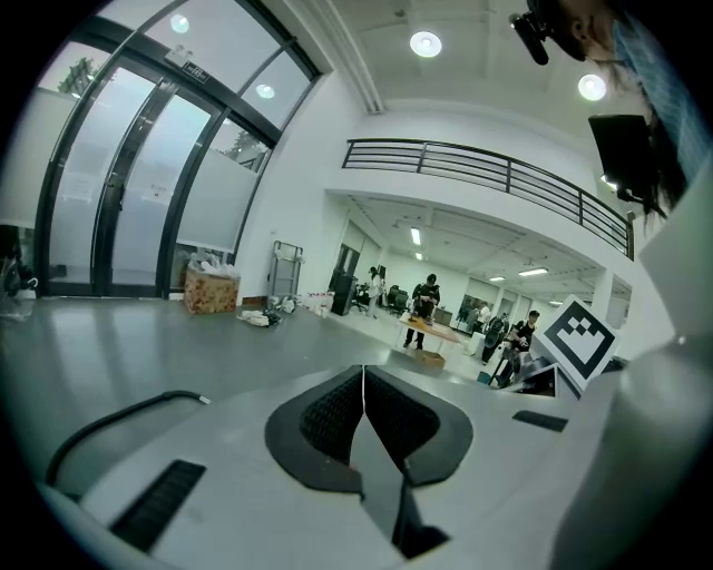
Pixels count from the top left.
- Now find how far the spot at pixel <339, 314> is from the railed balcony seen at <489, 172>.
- 4.46 m
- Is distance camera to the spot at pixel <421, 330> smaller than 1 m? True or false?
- false
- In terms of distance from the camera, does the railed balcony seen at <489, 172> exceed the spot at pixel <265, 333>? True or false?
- true
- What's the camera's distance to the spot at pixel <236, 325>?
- 1.66 m
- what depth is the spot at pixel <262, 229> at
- 2.18 m
